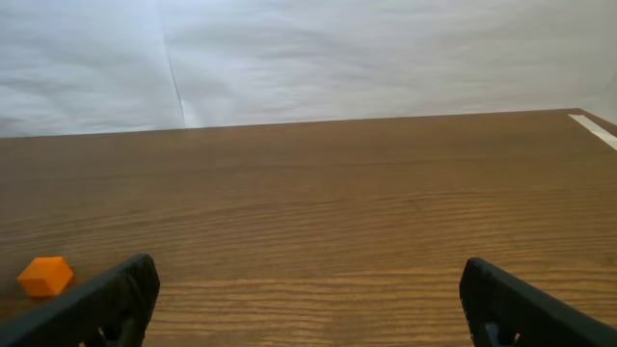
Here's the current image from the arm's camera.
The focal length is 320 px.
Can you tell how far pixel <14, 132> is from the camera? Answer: Around 633 mm.
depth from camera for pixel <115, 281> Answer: Roughly 79 mm.
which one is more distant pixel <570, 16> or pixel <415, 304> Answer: The more distant is pixel <570, 16>.
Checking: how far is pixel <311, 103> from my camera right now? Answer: 626 mm or so.
